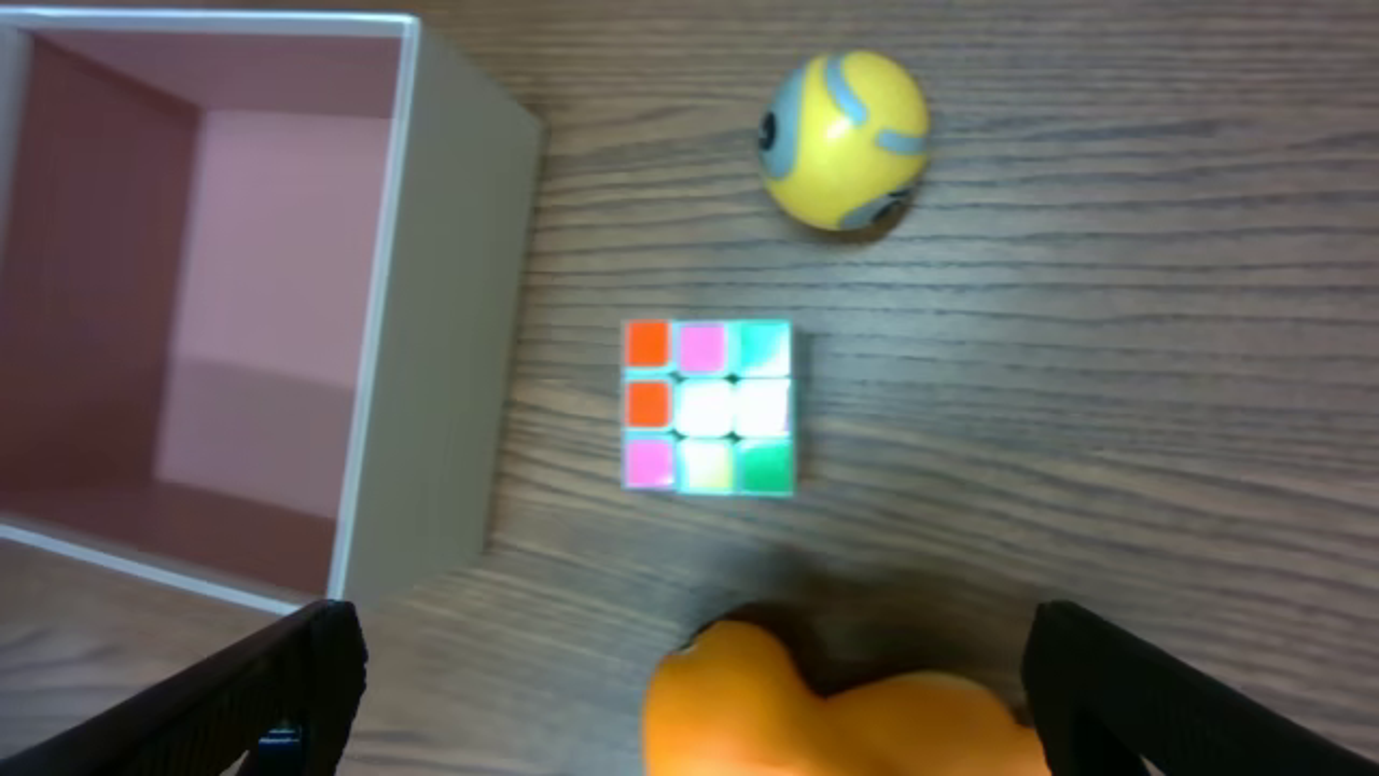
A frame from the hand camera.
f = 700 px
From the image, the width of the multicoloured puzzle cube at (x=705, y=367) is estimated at 5.5 centimeters.
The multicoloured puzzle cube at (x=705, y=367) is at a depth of 22.3 centimeters.
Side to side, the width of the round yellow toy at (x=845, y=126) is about 5.2 centimeters.
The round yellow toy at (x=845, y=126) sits 21.2 centimeters from the camera.
